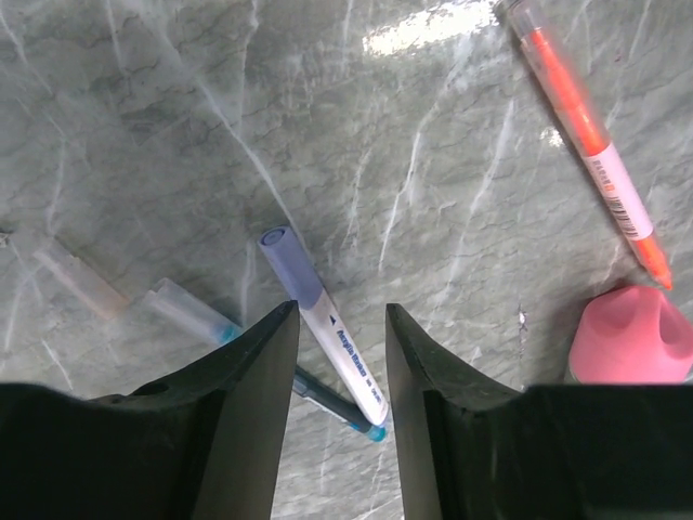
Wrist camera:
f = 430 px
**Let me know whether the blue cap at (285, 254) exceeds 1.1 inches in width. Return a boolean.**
False

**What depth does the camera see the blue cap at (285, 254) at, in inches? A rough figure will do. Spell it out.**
Six inches

